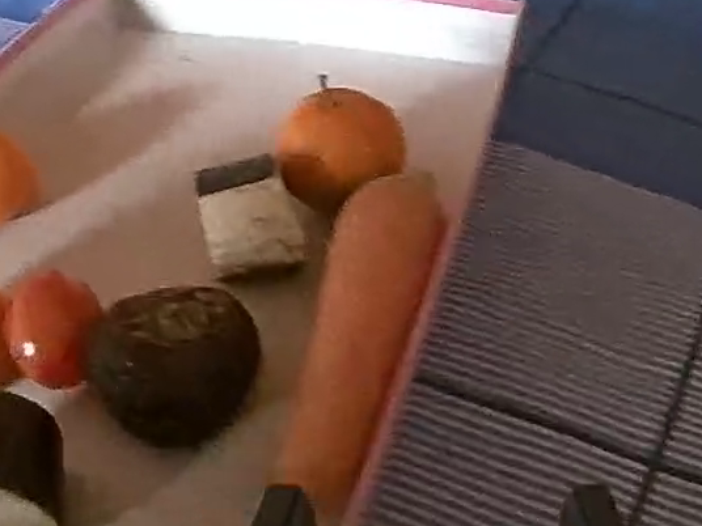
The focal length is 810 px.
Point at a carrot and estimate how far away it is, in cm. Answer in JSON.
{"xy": [384, 244], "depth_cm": 19.5}
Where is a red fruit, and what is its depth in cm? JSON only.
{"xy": [49, 319], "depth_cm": 18.0}
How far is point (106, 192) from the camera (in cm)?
25.0
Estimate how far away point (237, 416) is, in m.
0.189
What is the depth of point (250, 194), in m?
0.203
